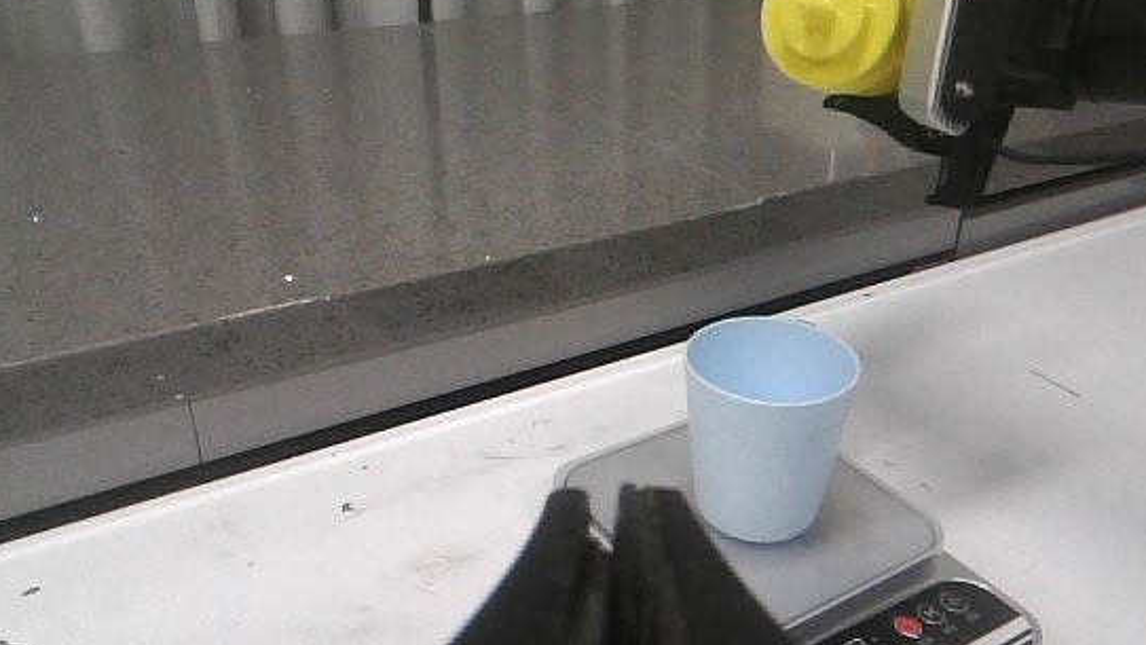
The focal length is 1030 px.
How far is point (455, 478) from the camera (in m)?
0.576
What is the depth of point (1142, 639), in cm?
47.4
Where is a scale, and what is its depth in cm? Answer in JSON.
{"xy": [908, 629], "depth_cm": 44.8}
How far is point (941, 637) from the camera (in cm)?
44.5
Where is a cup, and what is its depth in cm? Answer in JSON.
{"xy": [772, 383], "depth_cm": 48.4}
